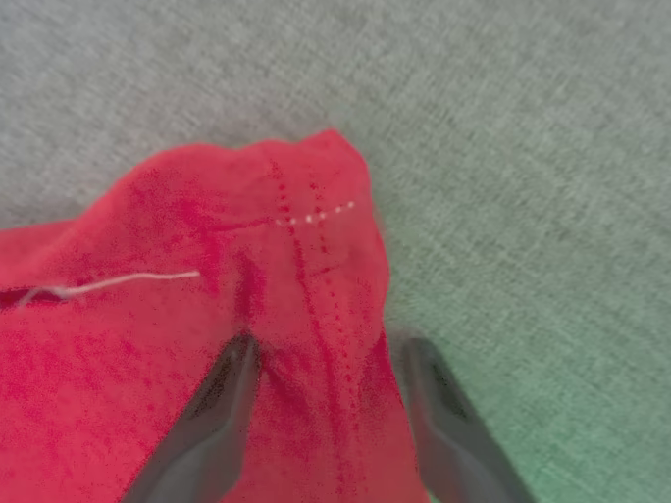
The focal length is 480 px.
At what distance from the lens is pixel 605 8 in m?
0.092

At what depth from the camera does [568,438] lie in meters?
0.090

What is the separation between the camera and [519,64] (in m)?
0.091

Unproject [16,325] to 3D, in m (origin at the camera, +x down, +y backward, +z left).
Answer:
(0.015, -0.094, 0.064)

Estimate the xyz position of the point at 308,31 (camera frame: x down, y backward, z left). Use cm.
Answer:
(-4.0, -9.0, 0.5)

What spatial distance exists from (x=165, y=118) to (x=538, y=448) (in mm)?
92

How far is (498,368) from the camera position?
90mm

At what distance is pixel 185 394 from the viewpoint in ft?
0.309

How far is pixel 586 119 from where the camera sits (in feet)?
0.298

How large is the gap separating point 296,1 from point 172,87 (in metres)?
0.028

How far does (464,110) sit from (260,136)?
0.124ft

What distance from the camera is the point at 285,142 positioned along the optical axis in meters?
0.089

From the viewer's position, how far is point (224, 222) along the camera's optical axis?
3.61 inches

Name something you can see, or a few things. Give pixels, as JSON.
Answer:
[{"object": "loose white thread", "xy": [144, 276]}]

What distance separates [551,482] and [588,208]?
52 millimetres
